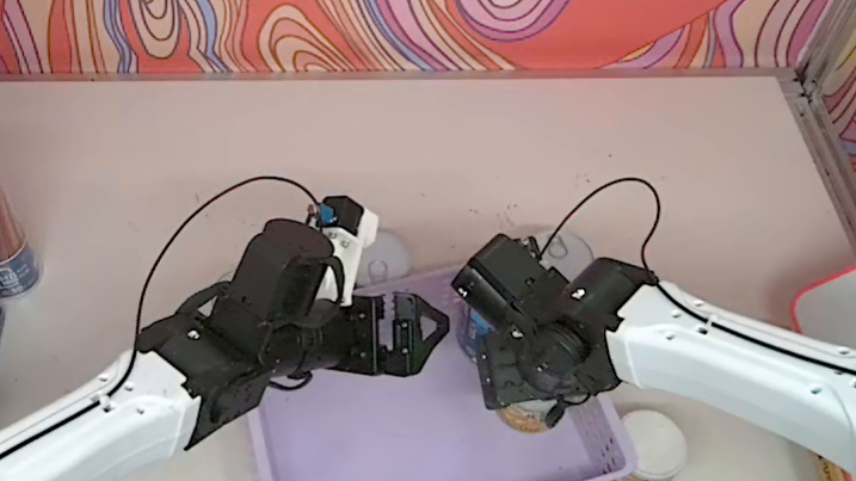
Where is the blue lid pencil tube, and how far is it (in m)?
(13, 267), 0.971 m
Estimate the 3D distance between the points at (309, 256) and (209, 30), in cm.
64.4
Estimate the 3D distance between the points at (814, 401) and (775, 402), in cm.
2.3
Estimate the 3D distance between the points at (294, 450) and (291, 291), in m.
0.33
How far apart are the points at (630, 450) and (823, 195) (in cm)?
49.4
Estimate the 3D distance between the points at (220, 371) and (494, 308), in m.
0.23
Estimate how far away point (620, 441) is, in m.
0.83
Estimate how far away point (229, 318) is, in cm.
64.5
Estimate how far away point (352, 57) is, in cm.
125.0
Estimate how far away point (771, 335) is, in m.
0.54
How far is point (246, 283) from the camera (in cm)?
63.9
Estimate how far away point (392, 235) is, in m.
1.00
